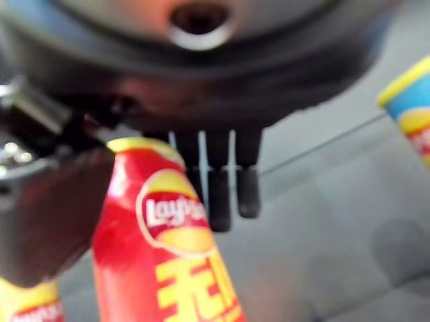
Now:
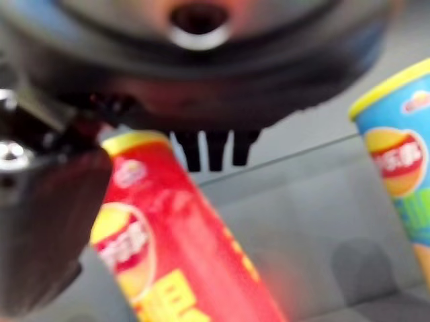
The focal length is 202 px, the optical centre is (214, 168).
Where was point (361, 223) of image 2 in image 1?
[392, 204]
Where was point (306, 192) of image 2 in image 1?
[331, 182]
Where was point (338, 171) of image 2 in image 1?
[359, 157]
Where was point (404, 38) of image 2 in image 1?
[395, 23]
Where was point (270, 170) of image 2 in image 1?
[292, 167]
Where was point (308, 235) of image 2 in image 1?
[342, 224]
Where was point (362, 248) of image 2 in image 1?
[398, 228]
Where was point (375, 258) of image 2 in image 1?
[412, 236]
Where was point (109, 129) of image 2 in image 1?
on the gripper
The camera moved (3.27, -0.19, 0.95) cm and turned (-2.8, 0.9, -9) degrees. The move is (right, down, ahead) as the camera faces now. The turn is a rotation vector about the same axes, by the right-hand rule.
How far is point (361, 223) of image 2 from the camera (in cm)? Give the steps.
Match in image 1: (392, 204)
Lens distortion: small
With the camera's turn undone = (392, 204) rotated by (2.8, -0.9, 9) degrees = (378, 220)
Disparity in x = 378 − 361 = 17 px
Pixels from centre = 378 − 214 = 164 px
Depth = (focal length × move right − pixels from centre × move ahead) / disparity = (202 × 3.27 − 164 × 0.95) / 17 = (660.54 − 155.8) / 17 = 504.74 / 17 = 29.7 cm
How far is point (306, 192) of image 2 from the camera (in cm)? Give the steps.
Match in image 1: (331, 182)
Lens distortion: small
With the camera's turn undone = (331, 182) rotated by (2.8, -0.9, 9) degrees = (324, 190)
Disparity in x = 324 − 306 = 18 px
Pixels from centre = 324 − 214 = 110 px
Depth = (focal length × move right − pixels from centre × move ahead) / disparity = (202 × 3.27 − 110 × 0.95) / 18 = (660.54 − 104.5) / 18 = 556.04 / 18 = 30.9 cm
